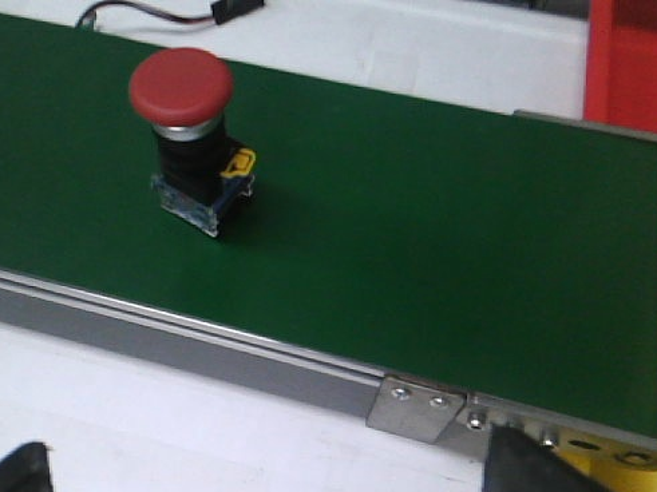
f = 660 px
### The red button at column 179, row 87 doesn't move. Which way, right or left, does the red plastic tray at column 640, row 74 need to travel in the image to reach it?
Left

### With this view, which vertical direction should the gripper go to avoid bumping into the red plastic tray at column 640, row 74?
Down

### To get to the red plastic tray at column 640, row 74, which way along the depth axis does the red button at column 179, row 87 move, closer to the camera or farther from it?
Farther

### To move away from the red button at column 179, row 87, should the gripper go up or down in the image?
Down

